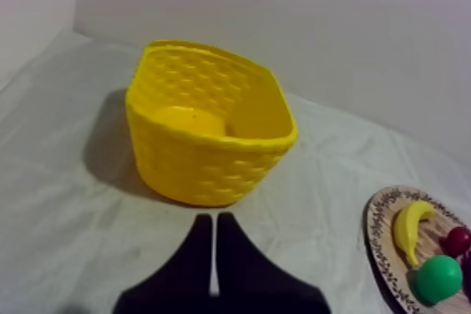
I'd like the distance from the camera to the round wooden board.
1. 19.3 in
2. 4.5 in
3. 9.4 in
1.
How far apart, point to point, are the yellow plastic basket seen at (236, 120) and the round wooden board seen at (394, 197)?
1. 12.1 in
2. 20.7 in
1.
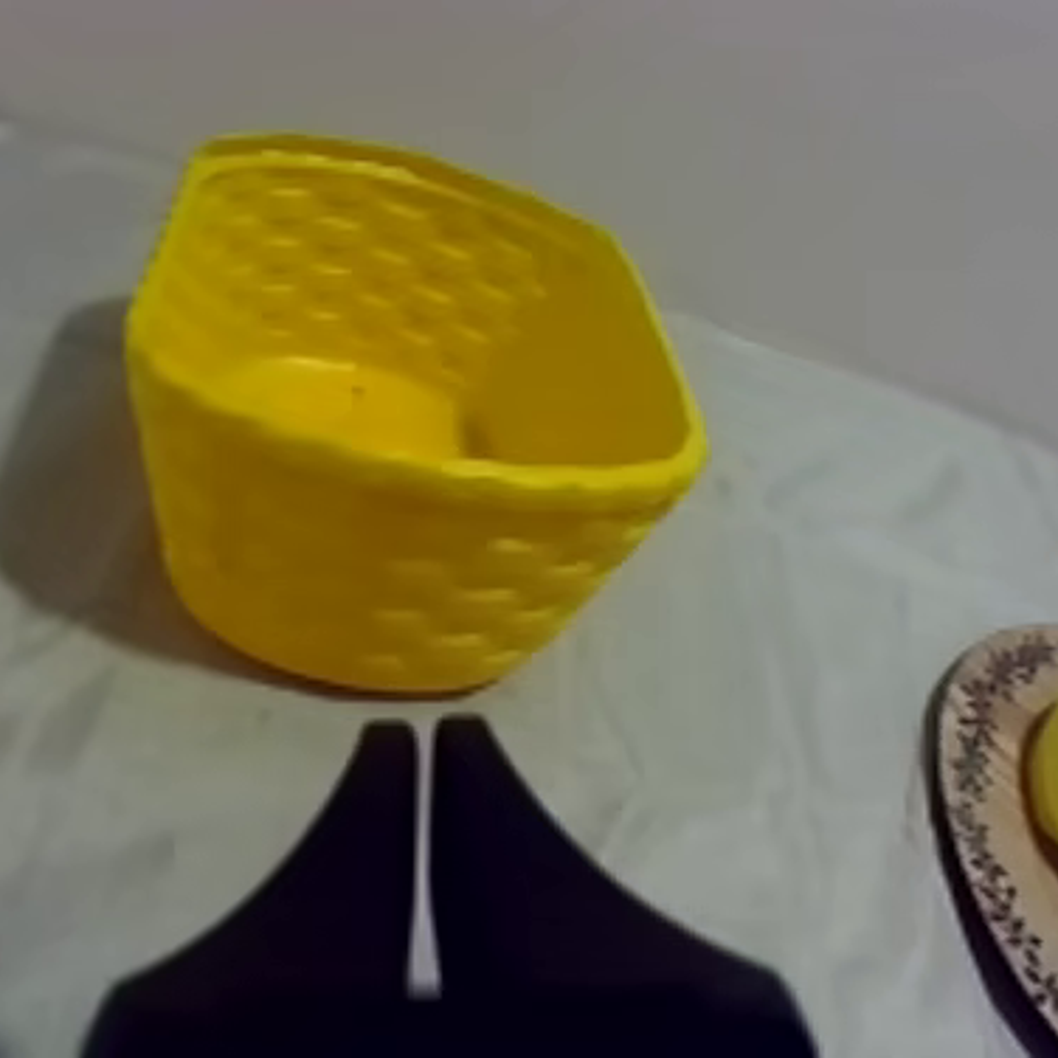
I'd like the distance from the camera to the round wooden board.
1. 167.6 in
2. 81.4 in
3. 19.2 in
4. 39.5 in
3.
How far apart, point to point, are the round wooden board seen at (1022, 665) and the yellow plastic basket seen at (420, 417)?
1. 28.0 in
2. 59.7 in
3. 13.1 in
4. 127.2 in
3.
